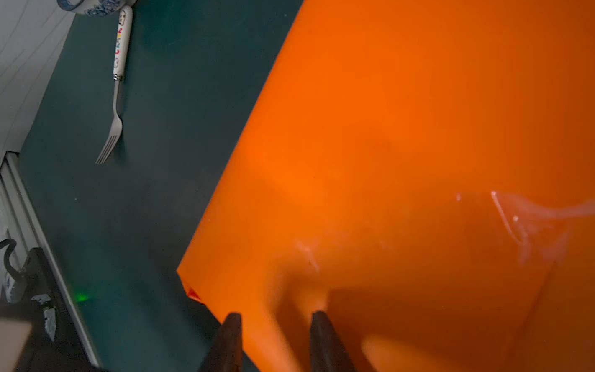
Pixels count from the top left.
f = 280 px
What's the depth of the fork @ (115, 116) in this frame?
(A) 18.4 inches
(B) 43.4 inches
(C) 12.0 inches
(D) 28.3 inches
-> C
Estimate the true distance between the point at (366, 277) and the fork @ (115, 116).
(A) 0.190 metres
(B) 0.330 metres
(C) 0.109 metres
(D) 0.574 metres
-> B
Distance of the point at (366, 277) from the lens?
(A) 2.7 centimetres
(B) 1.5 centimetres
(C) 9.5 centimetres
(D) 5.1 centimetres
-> C
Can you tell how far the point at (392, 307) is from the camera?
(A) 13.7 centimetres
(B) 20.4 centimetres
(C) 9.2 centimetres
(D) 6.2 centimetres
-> C
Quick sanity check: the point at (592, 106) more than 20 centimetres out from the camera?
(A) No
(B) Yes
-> A
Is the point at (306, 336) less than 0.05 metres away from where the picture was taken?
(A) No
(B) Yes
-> A
